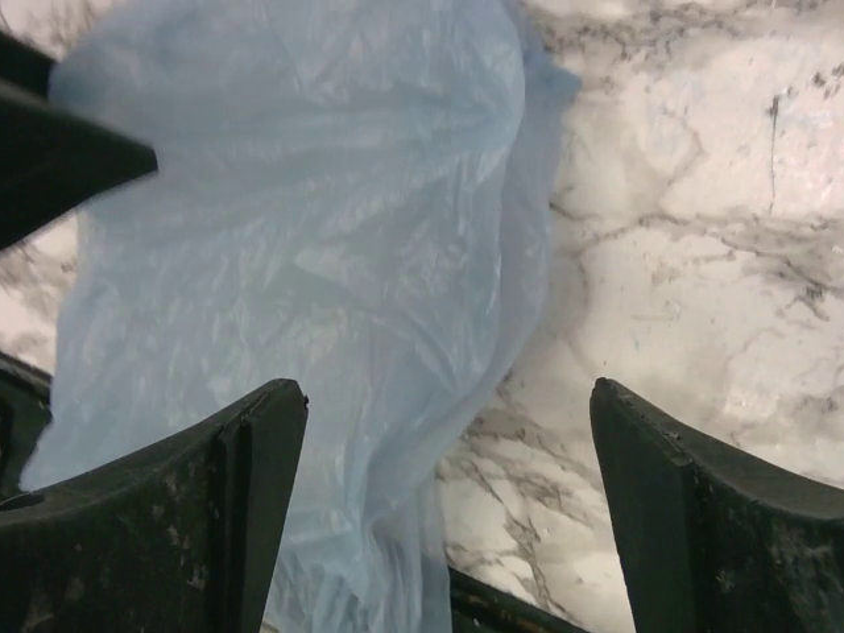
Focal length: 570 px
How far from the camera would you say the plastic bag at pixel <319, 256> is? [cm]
27.9
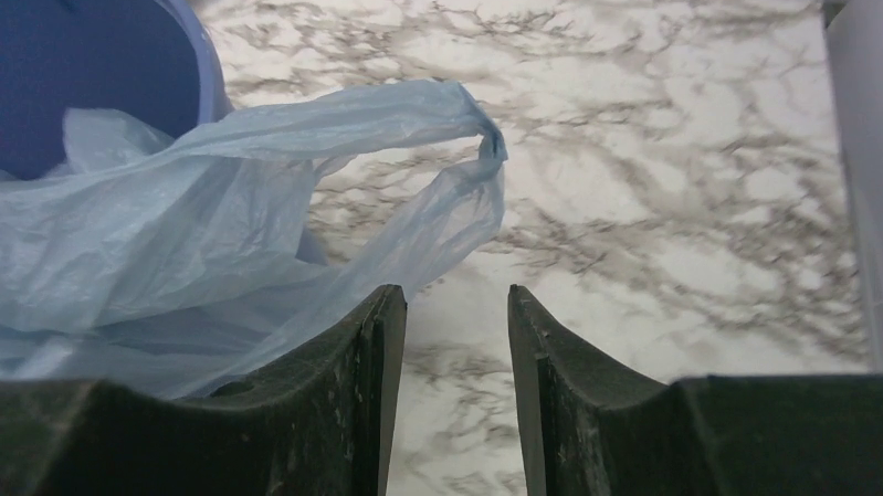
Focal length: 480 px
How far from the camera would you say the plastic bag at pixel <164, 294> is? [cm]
13.9
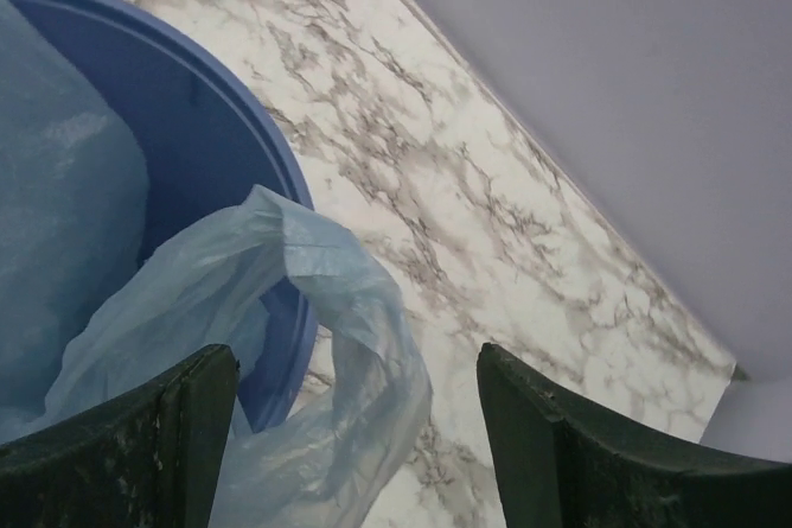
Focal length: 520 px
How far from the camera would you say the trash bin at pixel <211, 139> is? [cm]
26.0
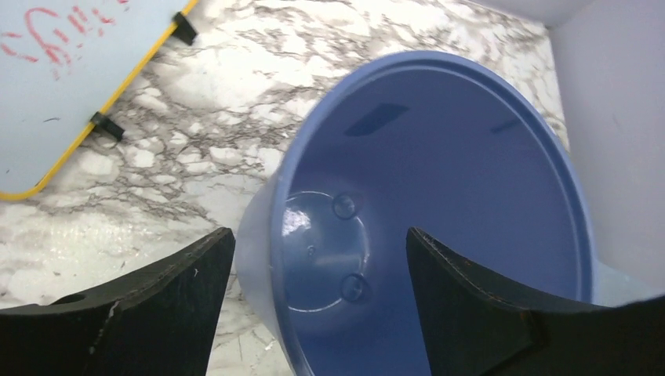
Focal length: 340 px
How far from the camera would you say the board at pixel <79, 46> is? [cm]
31.0
